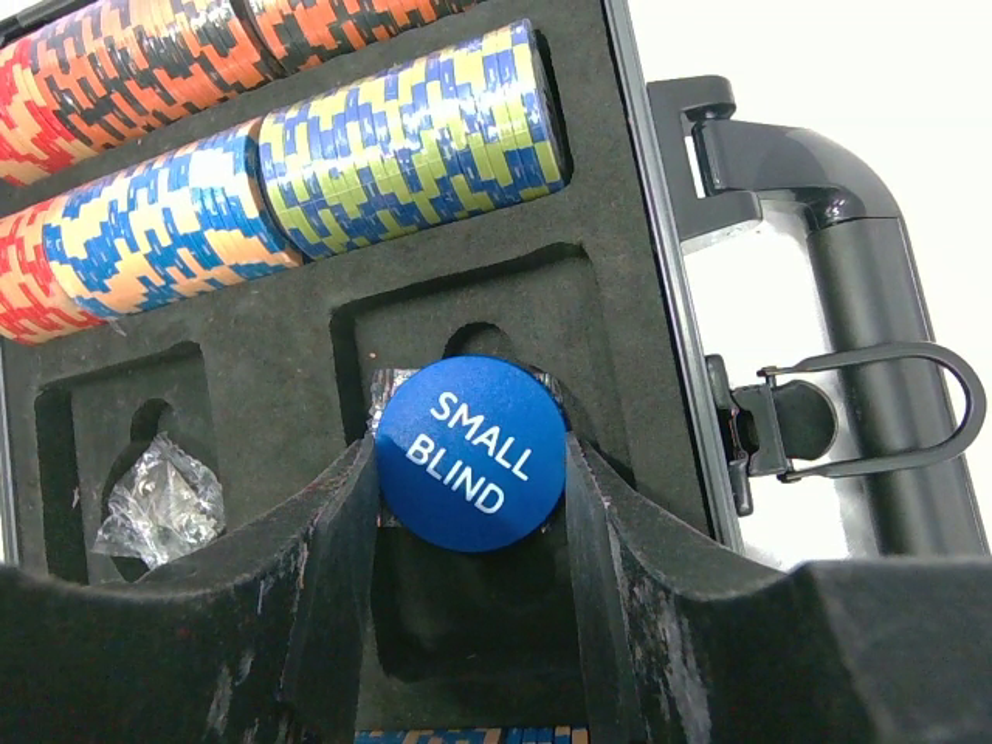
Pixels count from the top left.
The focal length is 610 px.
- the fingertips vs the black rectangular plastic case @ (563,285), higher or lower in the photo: Lower
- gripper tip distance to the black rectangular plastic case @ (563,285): 0.046 meters
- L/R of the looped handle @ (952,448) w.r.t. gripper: Right
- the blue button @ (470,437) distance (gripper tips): 0.006 meters
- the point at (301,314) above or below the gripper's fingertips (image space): Above
